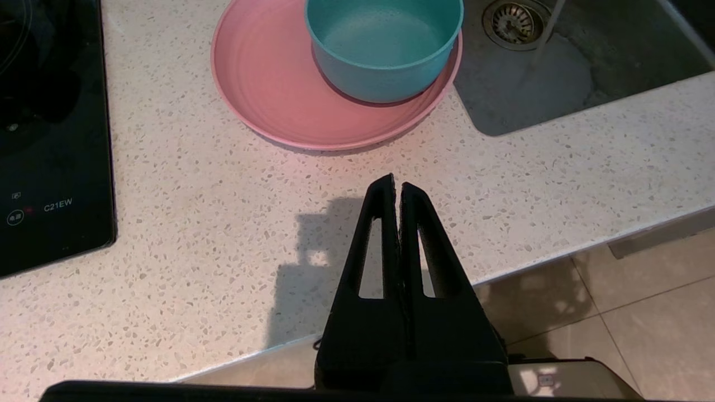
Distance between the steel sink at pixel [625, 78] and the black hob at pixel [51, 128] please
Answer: 46.6 centimeters
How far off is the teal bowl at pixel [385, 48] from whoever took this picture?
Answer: 30.0 centimeters
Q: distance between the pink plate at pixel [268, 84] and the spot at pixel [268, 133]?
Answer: 6.3 centimeters
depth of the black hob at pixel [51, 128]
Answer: 29.4 centimeters
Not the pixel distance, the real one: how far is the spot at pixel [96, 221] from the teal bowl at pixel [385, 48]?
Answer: 26.3 centimeters
